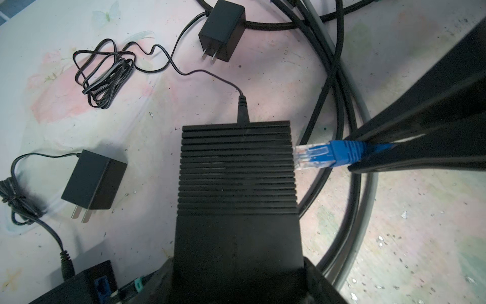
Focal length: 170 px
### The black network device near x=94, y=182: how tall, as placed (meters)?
0.026

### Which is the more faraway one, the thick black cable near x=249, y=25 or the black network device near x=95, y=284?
thick black cable

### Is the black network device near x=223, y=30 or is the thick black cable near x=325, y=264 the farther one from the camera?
black network device

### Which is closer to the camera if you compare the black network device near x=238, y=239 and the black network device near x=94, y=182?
black network device near x=238, y=239

